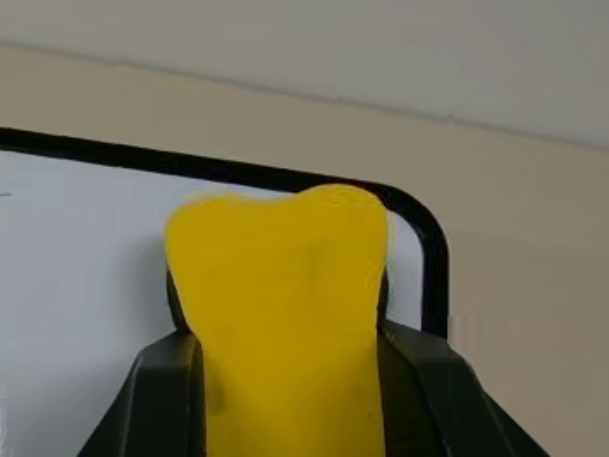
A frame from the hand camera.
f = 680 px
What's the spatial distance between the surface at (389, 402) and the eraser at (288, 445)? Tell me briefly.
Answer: Roughly 1.5 cm.
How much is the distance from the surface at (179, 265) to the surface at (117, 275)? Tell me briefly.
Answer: Approximately 1.7 cm.
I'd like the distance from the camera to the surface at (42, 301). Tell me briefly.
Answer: Depth: 10.9 cm.
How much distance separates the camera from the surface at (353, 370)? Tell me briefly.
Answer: Maybe 9.6 cm.
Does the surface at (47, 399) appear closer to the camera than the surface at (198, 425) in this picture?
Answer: no
